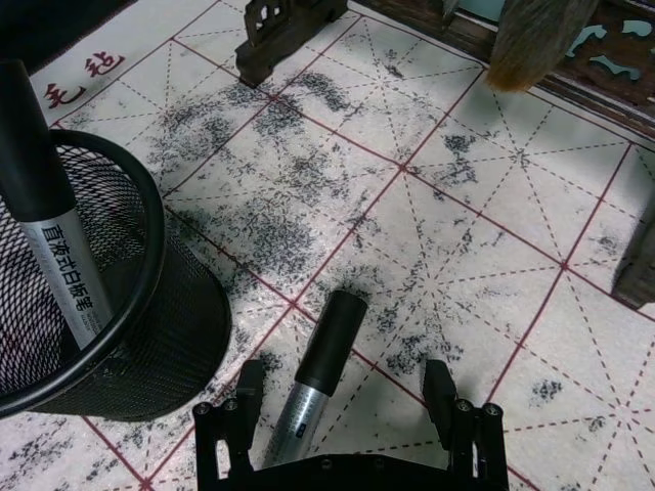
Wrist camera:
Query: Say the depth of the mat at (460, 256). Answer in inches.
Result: 8 in
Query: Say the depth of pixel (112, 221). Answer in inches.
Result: 7 in
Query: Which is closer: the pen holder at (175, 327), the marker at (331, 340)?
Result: the pen holder
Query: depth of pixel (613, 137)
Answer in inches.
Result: 9 in
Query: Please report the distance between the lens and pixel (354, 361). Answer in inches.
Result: 8 in
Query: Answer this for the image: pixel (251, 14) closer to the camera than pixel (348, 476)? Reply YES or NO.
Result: NO
